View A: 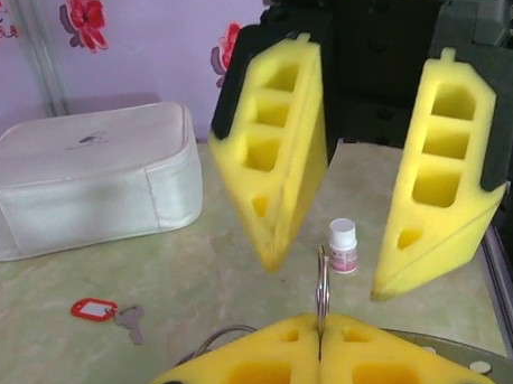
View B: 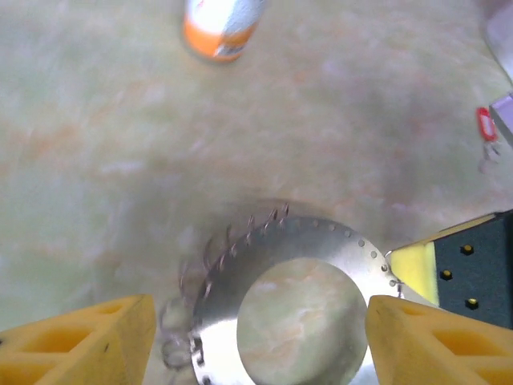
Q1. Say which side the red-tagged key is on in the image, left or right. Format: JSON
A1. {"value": "right"}

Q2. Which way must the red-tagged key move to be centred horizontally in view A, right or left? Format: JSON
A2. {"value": "right"}

